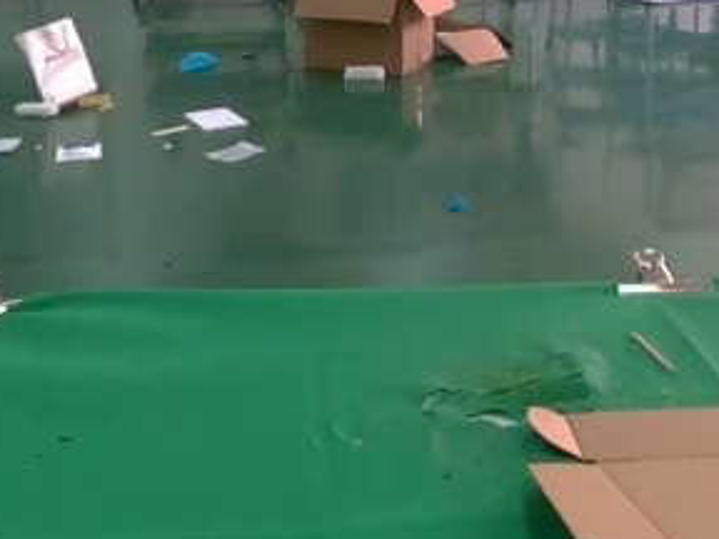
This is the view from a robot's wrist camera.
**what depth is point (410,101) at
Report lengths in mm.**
3850 millimetres.

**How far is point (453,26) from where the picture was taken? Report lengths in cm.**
476.4 centimetres.

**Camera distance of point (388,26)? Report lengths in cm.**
407.6 centimetres.

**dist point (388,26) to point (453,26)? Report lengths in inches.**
30.9 inches.

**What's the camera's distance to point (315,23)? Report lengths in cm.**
415.5 centimetres.

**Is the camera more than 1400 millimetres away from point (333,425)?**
No.

